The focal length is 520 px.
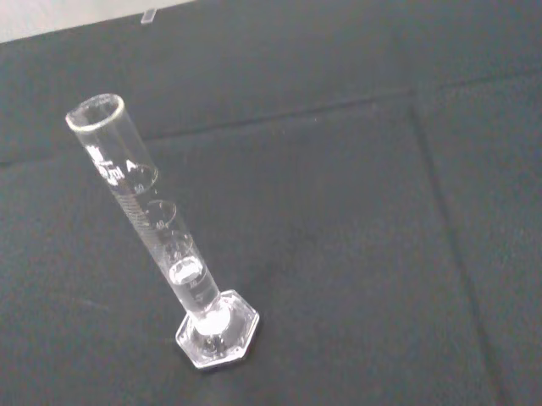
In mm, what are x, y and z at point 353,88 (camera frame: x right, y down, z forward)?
(86, -124, 556)

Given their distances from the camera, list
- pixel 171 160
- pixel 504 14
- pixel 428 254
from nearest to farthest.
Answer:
pixel 428 254 < pixel 171 160 < pixel 504 14

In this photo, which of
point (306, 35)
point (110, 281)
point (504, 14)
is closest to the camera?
point (110, 281)

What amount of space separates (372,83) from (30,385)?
42.3 cm

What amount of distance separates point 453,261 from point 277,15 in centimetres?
46.4

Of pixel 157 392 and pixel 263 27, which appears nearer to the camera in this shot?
pixel 157 392

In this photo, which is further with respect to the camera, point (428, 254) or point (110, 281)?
point (110, 281)

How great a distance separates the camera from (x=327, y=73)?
1.928 ft

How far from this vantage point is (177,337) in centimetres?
37.9

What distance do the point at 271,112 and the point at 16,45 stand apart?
51.5 centimetres

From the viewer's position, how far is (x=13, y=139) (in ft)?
2.073

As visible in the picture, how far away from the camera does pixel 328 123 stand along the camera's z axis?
52.5 cm

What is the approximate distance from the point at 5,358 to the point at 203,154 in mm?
253

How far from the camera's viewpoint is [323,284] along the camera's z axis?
0.390 metres

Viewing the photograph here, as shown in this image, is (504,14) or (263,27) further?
(263,27)

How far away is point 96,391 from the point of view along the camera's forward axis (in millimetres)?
369

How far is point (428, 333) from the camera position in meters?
0.345

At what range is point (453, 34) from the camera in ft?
1.925

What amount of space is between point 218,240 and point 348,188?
0.404ft

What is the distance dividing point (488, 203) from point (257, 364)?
0.715ft

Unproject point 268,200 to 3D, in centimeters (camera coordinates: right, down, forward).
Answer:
(-0.4, -0.3, 46.5)

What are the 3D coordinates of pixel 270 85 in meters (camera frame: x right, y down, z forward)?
(-0.003, -0.136, 0.595)

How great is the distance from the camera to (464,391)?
1.036 feet
